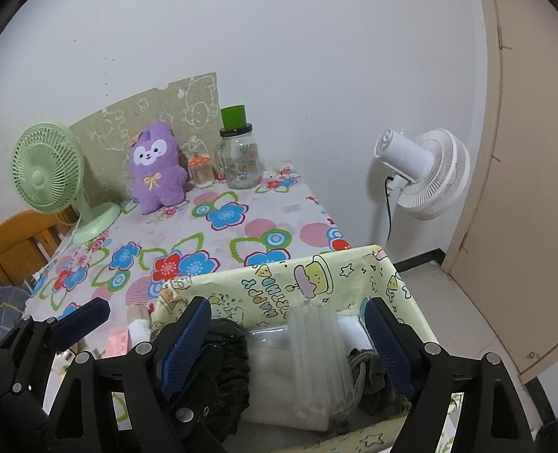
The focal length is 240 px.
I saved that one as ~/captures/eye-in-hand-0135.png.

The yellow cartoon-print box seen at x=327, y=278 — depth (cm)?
About 19.8 cm.

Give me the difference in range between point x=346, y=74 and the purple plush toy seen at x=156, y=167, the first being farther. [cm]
About 7.2 cm.

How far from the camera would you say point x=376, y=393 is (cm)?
About 12.7 cm.

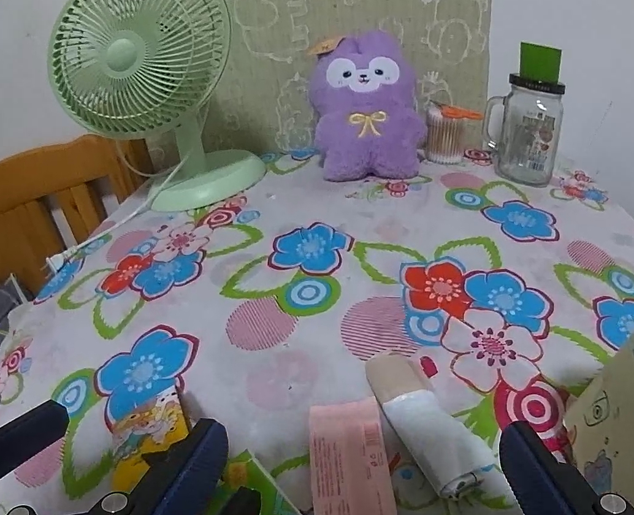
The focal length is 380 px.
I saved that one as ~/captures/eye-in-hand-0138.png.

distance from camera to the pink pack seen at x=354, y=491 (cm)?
About 15.0 cm.

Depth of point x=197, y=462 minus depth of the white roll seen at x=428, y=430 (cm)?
About -7.6 cm.

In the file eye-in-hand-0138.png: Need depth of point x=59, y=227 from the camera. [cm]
About 70.3 cm.

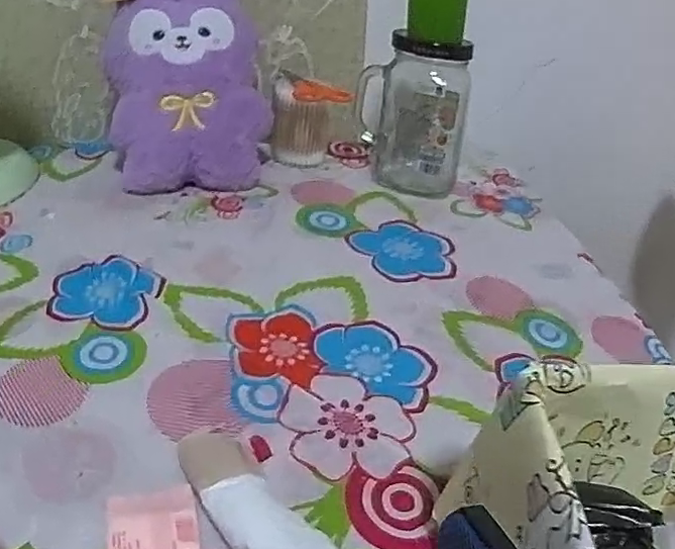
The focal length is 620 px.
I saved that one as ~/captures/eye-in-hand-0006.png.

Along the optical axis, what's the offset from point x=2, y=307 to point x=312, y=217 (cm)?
About 14.7 cm.

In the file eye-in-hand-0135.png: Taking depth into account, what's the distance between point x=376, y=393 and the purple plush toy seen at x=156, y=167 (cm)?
About 55.5 cm.

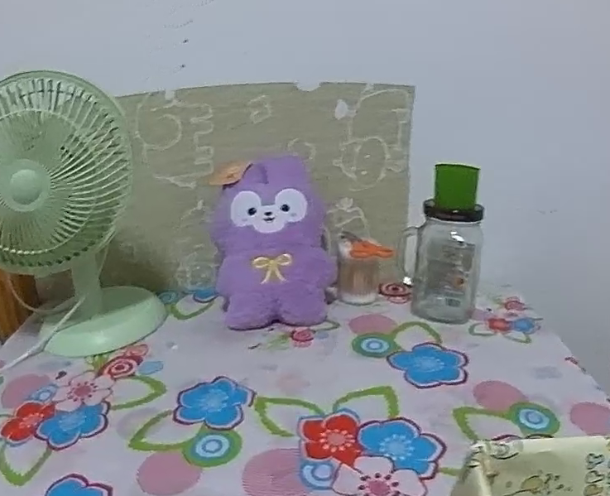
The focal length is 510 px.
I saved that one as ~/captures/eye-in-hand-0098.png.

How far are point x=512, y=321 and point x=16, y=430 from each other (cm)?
About 57.6 cm.

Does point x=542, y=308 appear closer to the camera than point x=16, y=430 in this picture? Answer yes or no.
No.

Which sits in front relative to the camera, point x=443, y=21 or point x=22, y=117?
Point x=22, y=117.

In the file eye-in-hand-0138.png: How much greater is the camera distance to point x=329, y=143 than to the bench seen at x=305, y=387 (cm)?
About 23.2 cm.

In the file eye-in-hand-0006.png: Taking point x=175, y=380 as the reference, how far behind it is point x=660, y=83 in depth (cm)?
About 38.3 cm.

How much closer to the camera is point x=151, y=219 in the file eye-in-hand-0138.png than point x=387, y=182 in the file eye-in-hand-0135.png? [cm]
15.8 cm.

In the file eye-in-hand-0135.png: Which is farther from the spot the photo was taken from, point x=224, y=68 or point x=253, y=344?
Point x=224, y=68.

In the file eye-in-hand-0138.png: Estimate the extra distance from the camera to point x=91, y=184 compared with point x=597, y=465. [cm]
About 51.7 cm.

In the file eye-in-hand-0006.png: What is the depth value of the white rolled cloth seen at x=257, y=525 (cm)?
About 22.7 cm.

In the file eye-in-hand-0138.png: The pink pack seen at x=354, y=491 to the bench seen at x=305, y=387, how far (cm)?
About 7.6 cm.

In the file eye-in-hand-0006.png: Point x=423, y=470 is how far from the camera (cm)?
About 28.7 cm.

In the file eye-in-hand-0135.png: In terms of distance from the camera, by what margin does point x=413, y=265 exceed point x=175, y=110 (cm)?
About 64.4 cm.

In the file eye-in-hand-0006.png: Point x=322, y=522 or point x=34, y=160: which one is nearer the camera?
Point x=322, y=522.

